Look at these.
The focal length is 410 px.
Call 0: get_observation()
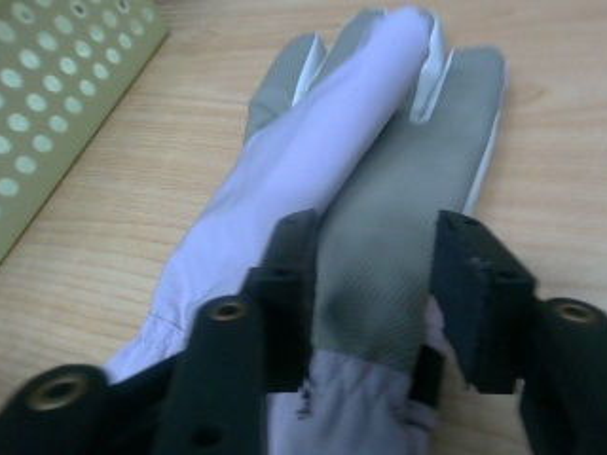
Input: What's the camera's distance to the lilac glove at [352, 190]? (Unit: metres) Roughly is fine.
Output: 0.14
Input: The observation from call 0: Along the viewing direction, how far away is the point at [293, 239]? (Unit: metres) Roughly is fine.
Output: 0.09
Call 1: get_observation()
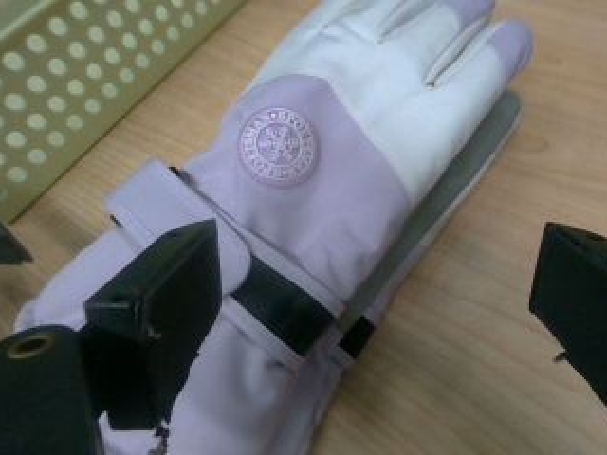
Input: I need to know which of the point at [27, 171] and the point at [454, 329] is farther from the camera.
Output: point at [27, 171]
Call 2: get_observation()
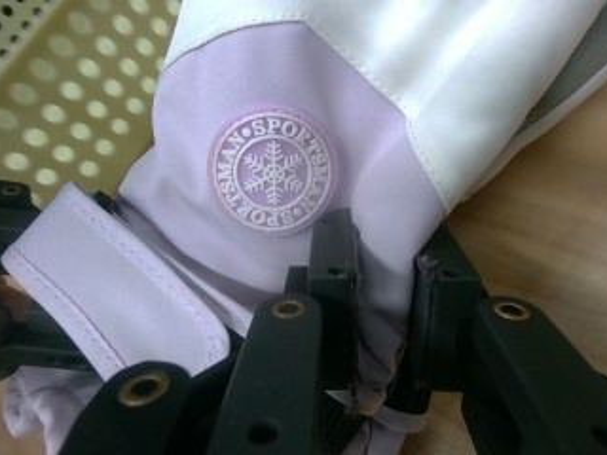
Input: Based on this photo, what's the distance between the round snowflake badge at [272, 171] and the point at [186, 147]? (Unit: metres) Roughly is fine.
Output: 0.02
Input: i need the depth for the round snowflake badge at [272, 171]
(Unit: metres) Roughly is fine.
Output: 0.09
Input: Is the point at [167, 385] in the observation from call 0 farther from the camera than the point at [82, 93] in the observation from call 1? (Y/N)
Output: N.
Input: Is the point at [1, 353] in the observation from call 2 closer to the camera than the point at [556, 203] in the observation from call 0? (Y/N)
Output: Y.
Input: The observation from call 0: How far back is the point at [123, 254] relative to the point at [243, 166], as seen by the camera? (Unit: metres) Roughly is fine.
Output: 0.05
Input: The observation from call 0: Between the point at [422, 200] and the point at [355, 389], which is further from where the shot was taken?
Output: point at [422, 200]
